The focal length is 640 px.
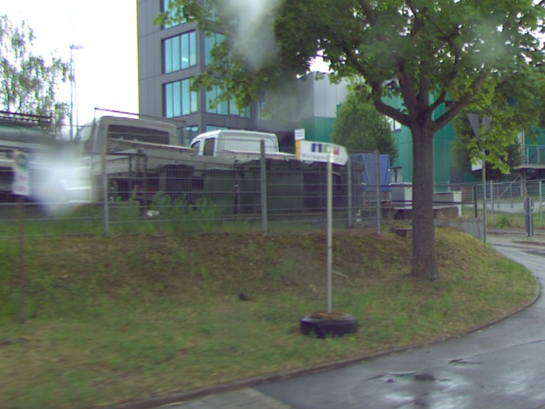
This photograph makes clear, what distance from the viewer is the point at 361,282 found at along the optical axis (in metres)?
9.71

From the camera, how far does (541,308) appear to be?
8.13 meters

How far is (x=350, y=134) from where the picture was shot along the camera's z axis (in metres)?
41.4

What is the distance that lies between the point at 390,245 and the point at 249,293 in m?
3.76

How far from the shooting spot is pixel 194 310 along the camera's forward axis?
7712mm

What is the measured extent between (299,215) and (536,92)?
18.5 feet

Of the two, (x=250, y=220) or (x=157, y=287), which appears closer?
(x=157, y=287)

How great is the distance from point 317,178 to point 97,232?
12.0ft

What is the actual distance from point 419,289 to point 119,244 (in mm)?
4192

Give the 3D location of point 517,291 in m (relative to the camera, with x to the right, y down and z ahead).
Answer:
(3.59, 1.24, 9.03)

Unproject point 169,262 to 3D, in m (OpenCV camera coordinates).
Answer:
(-1.33, 0.75, 8.89)

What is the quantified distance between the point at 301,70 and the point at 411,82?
1.71 meters

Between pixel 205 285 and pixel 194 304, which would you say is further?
pixel 205 285

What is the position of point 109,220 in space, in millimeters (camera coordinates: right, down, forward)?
(-2210, 213, 9492)

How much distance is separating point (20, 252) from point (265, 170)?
6.09 m

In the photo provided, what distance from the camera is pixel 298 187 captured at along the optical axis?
12.8m

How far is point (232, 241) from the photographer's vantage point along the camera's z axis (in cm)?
1001

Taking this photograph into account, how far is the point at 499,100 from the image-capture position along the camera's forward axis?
8090mm

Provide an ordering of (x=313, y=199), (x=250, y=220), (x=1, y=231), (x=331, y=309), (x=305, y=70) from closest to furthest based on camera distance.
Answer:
(x=331, y=309) → (x=1, y=231) → (x=305, y=70) → (x=313, y=199) → (x=250, y=220)

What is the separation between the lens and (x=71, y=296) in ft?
25.2

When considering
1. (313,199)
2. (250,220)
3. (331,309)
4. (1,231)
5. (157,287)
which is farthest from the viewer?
(250,220)

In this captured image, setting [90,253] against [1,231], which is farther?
[1,231]

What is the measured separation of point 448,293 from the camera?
8286 mm
